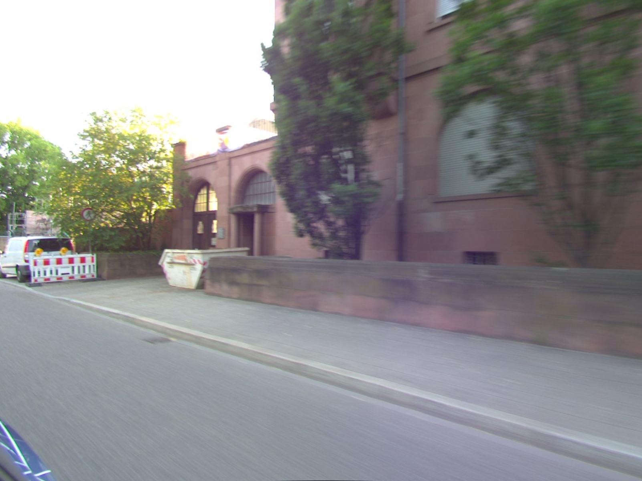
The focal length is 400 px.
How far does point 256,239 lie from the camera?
1452 centimetres

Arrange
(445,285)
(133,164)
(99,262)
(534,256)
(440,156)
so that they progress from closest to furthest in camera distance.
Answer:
(445,285) < (534,256) < (440,156) < (133,164) < (99,262)

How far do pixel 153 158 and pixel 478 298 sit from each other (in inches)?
566

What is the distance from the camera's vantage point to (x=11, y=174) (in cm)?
4790

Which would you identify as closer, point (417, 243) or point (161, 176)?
point (417, 243)

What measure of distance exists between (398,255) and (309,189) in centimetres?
360

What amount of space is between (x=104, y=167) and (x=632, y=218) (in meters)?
19.1

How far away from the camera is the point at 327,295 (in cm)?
841

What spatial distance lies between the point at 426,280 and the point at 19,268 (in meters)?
17.0

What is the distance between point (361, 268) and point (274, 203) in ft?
25.6

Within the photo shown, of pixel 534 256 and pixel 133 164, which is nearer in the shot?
pixel 534 256

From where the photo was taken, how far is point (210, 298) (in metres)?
11.3

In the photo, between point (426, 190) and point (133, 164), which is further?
point (133, 164)

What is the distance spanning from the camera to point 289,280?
923 cm

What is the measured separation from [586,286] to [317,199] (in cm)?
478

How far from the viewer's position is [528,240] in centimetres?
848

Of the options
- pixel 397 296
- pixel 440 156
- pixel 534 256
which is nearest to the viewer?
pixel 397 296

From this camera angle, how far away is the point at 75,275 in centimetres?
1617

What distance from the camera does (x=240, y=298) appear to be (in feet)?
34.1

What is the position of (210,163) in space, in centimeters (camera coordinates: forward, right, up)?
(1728, -472, 323)

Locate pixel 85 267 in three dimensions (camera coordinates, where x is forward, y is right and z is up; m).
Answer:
(16.36, -9.52, -1.04)

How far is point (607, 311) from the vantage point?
5110 mm

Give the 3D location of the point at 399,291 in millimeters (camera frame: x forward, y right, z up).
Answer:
(7231, 1419, -891)
